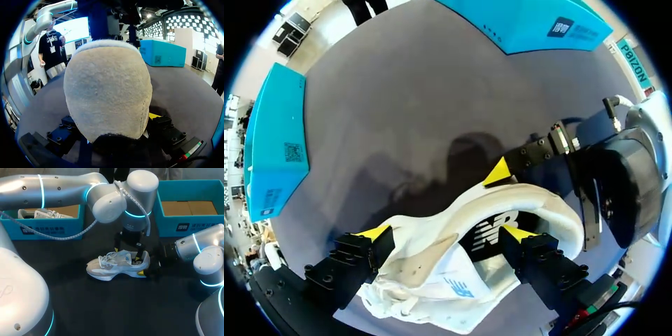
Operator: How far away does the point at (444, 167) sit from the point where this was shot, in inches?
Robot: 7.0 inches
Operator: How far back from the lens is the point at (531, 206), in inches?
Robot: 3.4 inches
Operator: I want to know how far the point at (332, 157) is from the camera. Give it in inches.
Robot: 7.6 inches
Operator: How far apart are the point at (439, 204) and the point at (332, 157) in real space, point to point, in inches?
Robot: 7.6 inches
Operator: Tell me the distance from the viewpoint to the point at (439, 204). Give it in inches.
Robot: 7.1 inches
